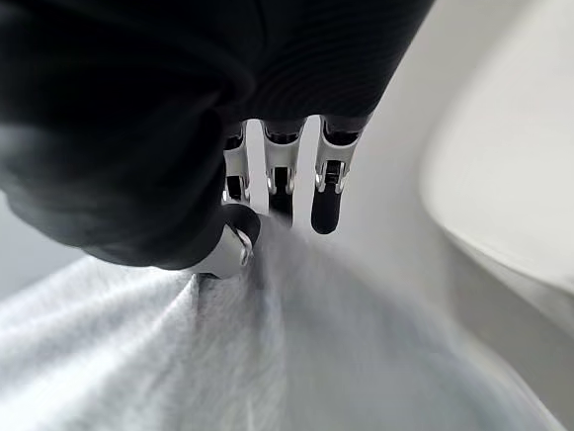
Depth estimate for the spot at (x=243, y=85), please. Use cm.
Somewhere near 6.4 centimetres.

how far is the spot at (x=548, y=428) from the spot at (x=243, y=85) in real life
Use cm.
It's about 20.7 centimetres.

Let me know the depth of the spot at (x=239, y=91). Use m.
Its depth is about 0.064 metres.

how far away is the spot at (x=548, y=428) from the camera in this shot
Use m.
About 0.152 metres.

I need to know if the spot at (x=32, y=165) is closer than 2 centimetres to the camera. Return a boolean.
False

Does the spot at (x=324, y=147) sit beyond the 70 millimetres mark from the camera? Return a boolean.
True

